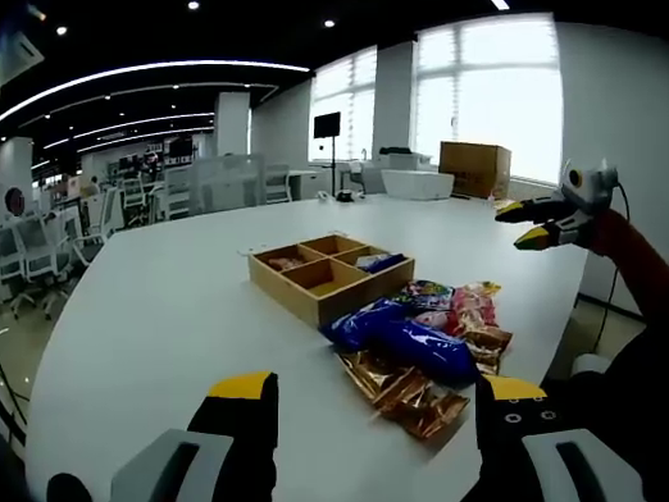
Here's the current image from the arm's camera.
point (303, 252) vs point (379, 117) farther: Point (379, 117)
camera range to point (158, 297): 39 cm
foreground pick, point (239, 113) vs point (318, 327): Point (318, 327)
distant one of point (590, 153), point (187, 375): Point (590, 153)
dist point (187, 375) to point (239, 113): 589 cm
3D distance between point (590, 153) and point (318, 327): 240 cm
